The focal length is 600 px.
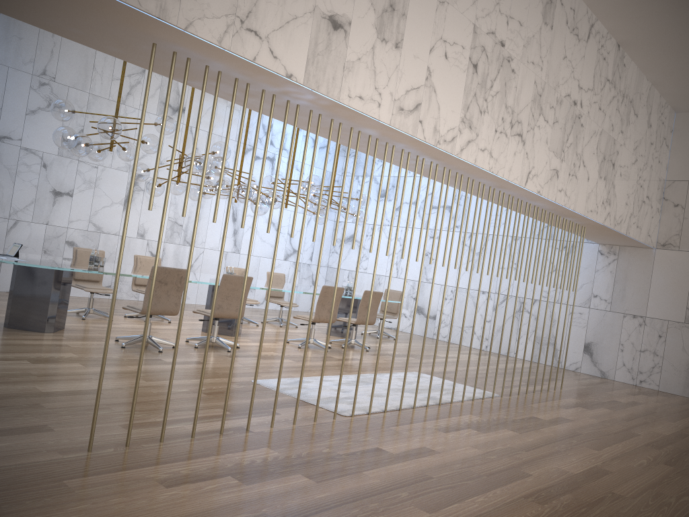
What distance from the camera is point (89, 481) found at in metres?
3.10

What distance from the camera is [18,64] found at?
10.0 meters

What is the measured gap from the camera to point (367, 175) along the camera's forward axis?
15.5 metres

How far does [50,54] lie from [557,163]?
8651 millimetres

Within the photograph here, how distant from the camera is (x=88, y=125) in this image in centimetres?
1099

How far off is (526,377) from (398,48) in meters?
6.45

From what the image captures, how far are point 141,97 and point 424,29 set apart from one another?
8.21m

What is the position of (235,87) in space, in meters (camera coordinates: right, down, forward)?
(-0.73, -1.15, 4.02)

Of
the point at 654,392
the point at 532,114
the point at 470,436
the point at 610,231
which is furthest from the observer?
the point at 654,392

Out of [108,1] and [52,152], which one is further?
[52,152]

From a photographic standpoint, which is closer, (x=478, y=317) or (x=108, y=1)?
(x=108, y=1)

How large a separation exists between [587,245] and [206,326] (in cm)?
740

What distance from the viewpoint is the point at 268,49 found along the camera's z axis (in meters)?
3.85

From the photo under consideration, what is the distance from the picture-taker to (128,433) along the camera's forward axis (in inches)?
146

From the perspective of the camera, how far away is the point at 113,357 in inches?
246

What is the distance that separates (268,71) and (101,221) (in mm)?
8529

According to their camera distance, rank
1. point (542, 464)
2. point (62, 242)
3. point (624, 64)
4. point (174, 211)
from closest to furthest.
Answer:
point (542, 464), point (624, 64), point (62, 242), point (174, 211)

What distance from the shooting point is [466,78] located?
5608 millimetres

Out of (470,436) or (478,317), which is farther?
(478,317)

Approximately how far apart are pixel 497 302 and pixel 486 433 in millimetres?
2052

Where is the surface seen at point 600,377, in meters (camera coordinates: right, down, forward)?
(4.76, 2.22, 11.10)

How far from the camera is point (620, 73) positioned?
8.58m

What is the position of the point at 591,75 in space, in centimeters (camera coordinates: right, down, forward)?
(322, -238, 779)
